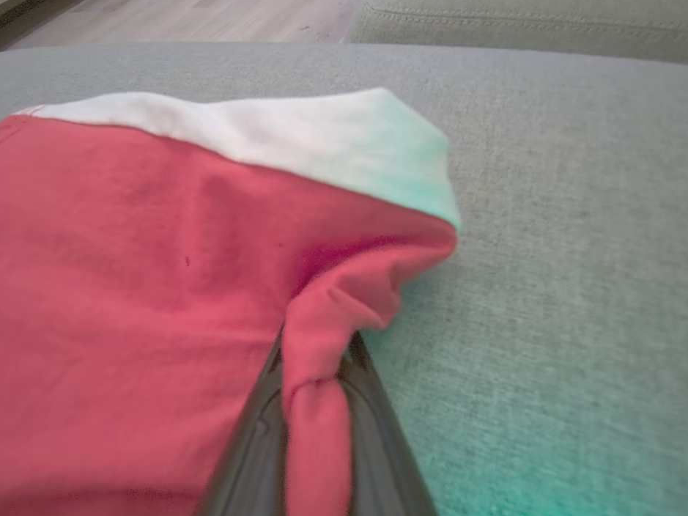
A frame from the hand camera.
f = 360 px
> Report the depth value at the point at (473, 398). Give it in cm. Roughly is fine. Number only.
9
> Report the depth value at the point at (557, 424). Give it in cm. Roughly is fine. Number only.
8
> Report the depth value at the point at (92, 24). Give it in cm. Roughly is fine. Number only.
147
